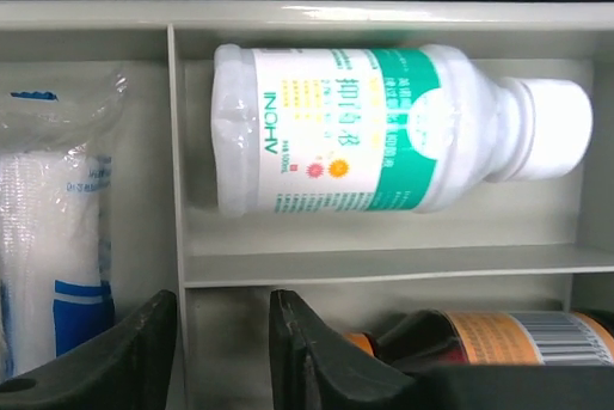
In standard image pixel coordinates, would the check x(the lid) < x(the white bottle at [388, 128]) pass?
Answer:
no
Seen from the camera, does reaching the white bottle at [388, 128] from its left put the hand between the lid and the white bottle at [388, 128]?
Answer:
no
